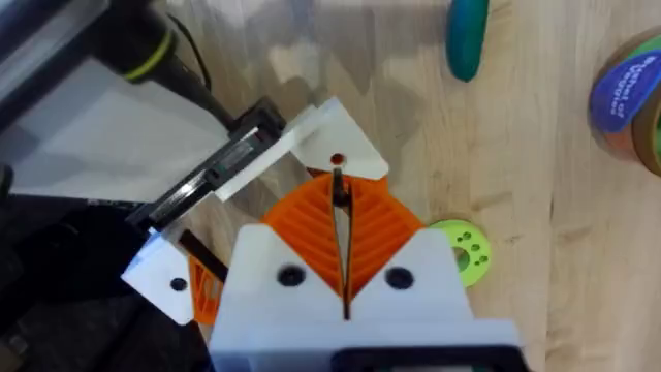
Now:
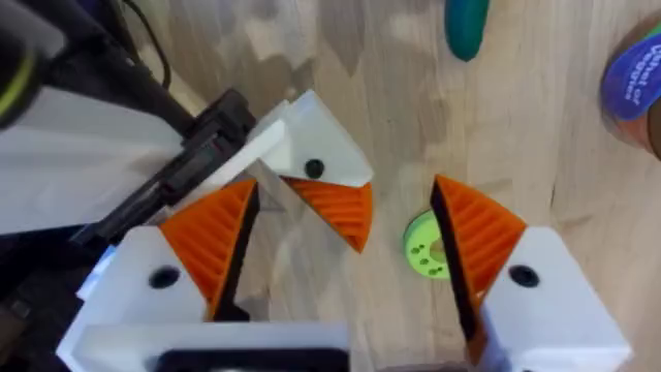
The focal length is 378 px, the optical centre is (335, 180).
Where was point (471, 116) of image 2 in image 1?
[472, 132]
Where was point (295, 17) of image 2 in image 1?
[314, 44]
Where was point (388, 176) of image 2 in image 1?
[397, 189]
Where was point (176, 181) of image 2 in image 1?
[221, 167]
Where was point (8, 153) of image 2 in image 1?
[117, 116]
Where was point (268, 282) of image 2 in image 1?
hidden
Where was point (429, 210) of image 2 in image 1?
[440, 220]
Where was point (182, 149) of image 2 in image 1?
[228, 139]
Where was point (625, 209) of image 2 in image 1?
[621, 221]
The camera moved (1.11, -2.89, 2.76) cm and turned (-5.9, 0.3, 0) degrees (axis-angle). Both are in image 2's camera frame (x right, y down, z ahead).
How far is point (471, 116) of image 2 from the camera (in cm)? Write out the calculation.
Match in image 1: (472, 132)
Lens distortion: small
Without the rotation = (472, 132) rotated by (5.9, -0.3, 0) degrees = (472, 92)
Disparity in y = 92 − 116 = -24 px
Pixels from centre = 92 − 180 = -88 px
Depth = (focal length × move down − pixels from centre × move ahead) ÷ disparity = (378 × (-2.89) − (-88) × 2.76) ÷ (-24) = (-1092.42 − (-242.88)) ÷ (-24) = -849.54 ÷ (-24) = 35.4 cm
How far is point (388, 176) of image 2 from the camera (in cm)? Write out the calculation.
Match in image 1: (397, 189)
Lens distortion: small
Without the rotation = (397, 189) rotated by (5.9, -0.3, 0) degrees = (395, 150)
Disparity in y = 150 − 176 = -26 px
Pixels from centre = 150 − 180 = -30 px
Depth = (focal length × move down − pixels from centre × move ahead) ÷ disparity = (378 × (-2.89) − (-30) × 2.76) ÷ (-26) = (-1092.42 − (-82.8)) ÷ (-26) = -1009.62 ÷ (-26) = 38.8 cm
